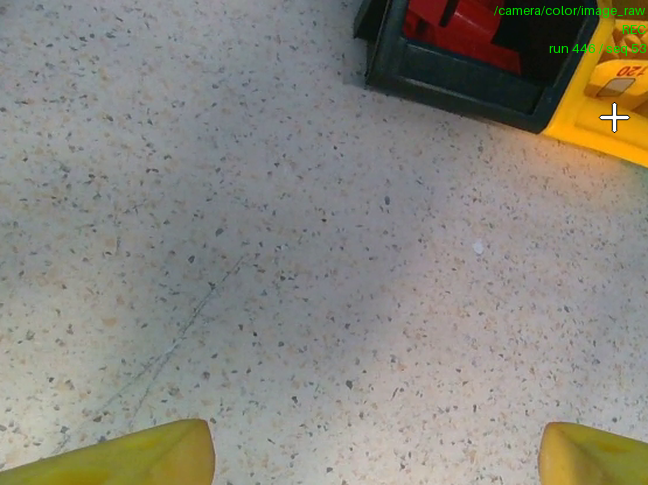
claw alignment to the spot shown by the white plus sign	Right by 6 inches and up by 1 inch.
